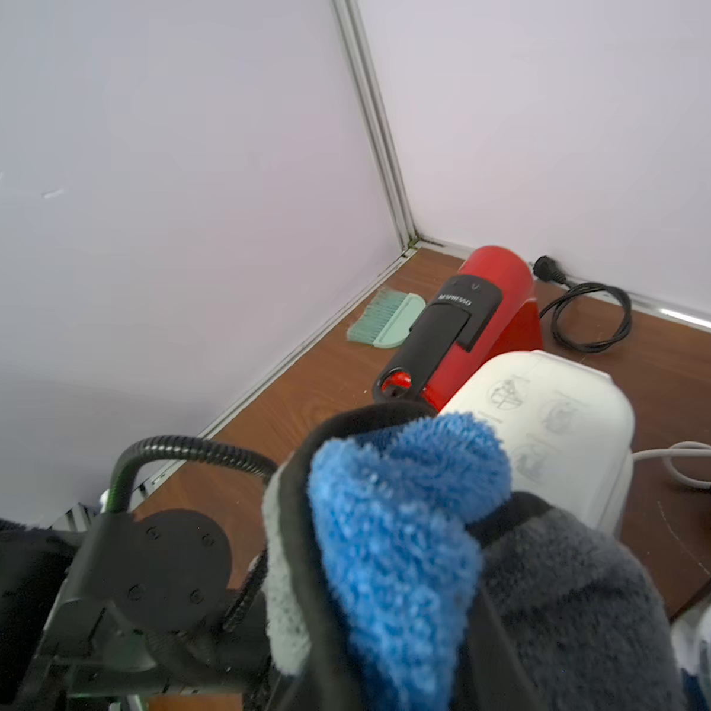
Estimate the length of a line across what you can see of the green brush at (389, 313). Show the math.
Real size ~ 10.9 cm
Edge pixels: (370, 345), (402, 292)
Apparent size = sqrt((402 - 370)**2 + (345 - 292)**2) = 62 px
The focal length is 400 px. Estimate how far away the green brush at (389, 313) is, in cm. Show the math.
Distance from the camera = focal length * real size / apparent size = 400 * 10.9 / 62 = 70.3 cm
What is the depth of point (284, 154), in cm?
63.0
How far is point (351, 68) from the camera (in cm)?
65.3
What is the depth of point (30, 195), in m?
0.446
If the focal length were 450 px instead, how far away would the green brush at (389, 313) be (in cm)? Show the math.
Distance from the camera = focal length * real size / apparent size = 450 * 10.9 / 62 = 79.1 cm
